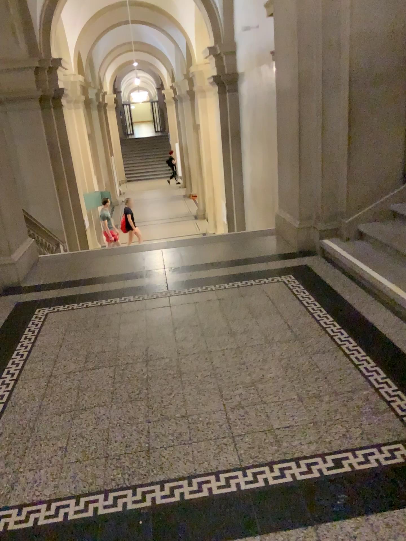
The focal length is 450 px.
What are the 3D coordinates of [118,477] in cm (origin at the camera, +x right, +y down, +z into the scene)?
(-37, 93, 197)

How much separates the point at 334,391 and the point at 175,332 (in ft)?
4.06

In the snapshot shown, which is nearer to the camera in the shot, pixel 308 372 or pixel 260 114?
pixel 308 372

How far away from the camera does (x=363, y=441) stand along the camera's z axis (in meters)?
2.04

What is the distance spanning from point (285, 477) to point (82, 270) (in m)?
3.32

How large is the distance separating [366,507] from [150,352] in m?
1.63

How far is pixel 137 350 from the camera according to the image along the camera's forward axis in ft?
9.90

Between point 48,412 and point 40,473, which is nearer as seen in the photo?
point 40,473

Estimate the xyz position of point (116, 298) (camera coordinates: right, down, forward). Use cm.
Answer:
(-75, 29, 393)

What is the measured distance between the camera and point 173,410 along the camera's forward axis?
2.38 metres

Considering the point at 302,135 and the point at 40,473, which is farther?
the point at 302,135

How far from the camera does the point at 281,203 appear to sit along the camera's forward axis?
15.7 feet

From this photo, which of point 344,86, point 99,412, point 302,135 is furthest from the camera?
point 302,135

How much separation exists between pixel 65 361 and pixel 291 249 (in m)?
2.57

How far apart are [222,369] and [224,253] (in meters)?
2.04

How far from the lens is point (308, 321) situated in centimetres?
318

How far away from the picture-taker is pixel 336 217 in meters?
4.45

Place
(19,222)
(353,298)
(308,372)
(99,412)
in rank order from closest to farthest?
(99,412)
(308,372)
(353,298)
(19,222)

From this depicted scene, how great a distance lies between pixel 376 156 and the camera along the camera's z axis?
13.6 feet

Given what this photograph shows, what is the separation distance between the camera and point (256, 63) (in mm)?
4918

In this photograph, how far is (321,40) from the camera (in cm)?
398

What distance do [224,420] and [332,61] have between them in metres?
3.26

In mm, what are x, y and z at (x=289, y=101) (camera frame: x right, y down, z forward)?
(880, -1639, 4516)
